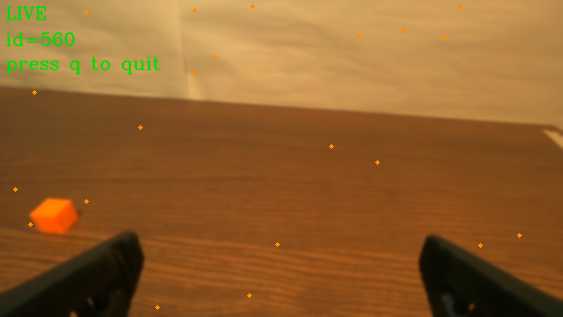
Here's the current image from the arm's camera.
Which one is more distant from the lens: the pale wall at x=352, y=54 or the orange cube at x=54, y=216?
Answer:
the pale wall
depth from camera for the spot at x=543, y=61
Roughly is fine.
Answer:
0.56 meters
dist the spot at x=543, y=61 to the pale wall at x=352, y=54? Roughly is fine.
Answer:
0.37 meters
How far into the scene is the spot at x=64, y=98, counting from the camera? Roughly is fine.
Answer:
0.62 meters
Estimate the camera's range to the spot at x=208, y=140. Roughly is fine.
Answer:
0.50 meters
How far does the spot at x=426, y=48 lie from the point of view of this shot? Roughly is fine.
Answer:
0.56 meters
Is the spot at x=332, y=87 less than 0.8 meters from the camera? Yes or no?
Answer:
yes
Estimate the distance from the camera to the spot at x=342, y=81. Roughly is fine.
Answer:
0.60 meters
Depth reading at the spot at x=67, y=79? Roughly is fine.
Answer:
0.64 meters
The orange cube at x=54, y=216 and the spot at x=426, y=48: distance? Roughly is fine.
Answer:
0.65 meters
